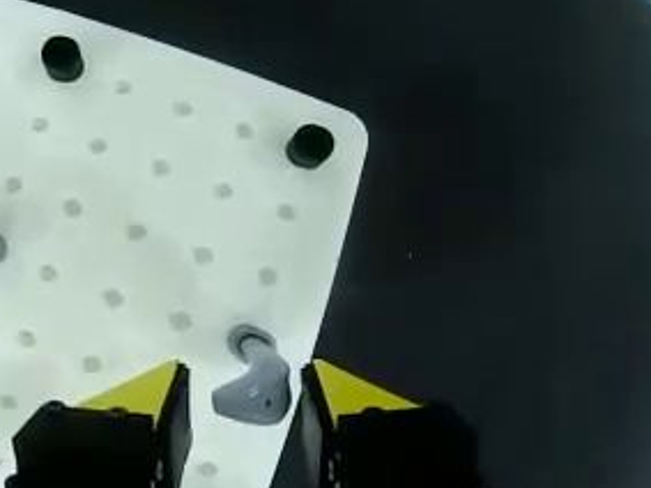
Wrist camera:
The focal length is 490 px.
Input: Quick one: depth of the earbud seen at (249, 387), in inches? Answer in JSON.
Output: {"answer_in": 4.0}
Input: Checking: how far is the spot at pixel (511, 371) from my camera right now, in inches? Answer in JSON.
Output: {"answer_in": 6.8}
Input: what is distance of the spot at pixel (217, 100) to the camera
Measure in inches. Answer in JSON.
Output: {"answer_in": 5.6}
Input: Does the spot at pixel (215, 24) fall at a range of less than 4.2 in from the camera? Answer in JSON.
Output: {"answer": false}
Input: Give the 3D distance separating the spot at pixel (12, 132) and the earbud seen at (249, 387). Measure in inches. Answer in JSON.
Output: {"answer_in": 3.9}
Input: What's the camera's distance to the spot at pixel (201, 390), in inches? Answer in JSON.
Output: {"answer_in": 5.2}
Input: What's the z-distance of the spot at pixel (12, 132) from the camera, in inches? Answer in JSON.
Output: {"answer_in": 4.7}
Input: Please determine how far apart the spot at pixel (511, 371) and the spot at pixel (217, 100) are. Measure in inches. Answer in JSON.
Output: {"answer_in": 5.6}
